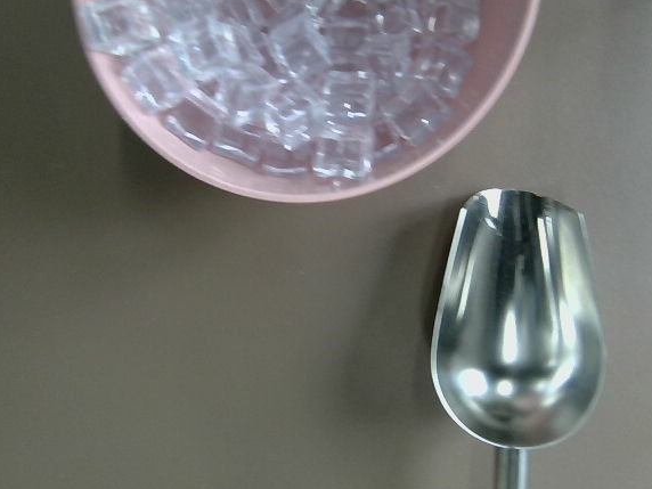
distance from camera to pixel [620, 211], in m?
0.334 metres.
Could you tell me how far apart pixel [114, 475] and pixel [383, 291] really are, in m?
0.219 metres.
Tell me how far into the scene pixel [616, 282] sits, measured from the camera. Report lengths in m.
0.339 metres.
Kindly provide the distance between pixel [11, 117] and pixel [620, 211]. Report lengths in m.
0.389 metres.
What's the camera's distance to pixel [11, 117], in m?
0.330 metres.
What's the camera depth reading for pixel [559, 345], in m?
0.320 metres.
Quick one: depth of pixel [597, 6], in m?
0.320 metres.
At what distance from the camera does pixel [114, 475] appear, in m?
0.356 metres.
